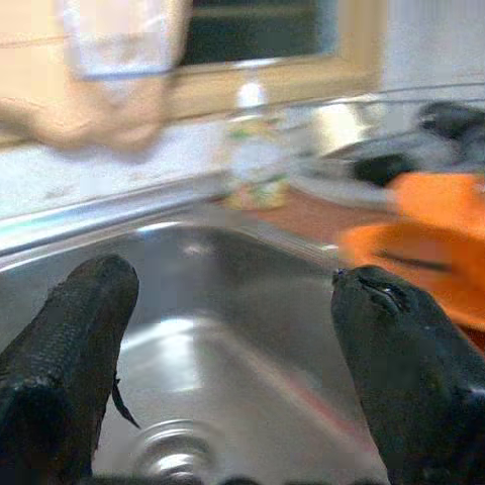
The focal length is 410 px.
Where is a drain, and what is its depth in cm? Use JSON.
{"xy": [174, 450], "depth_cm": 40.3}
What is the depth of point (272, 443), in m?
0.397
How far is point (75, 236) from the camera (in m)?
0.487
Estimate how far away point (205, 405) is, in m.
0.444
